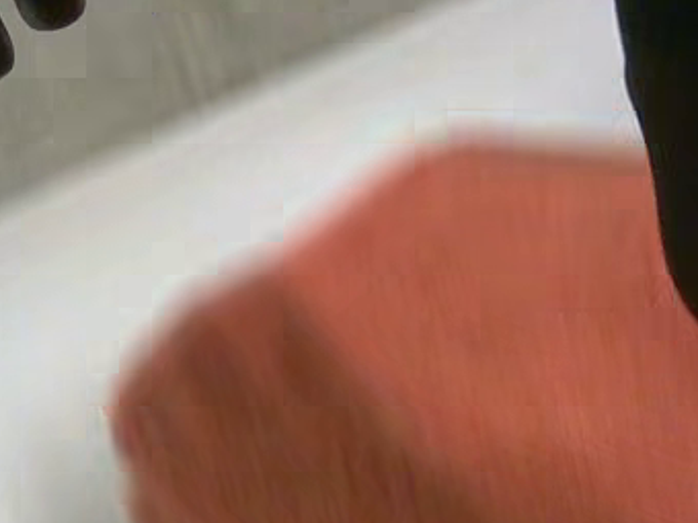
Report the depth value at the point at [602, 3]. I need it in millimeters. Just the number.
716
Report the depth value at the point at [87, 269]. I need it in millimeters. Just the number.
509
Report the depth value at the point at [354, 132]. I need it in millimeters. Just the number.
601
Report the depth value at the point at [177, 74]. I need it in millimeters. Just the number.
656
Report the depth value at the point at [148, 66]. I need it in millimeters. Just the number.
643
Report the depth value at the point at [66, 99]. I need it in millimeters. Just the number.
617
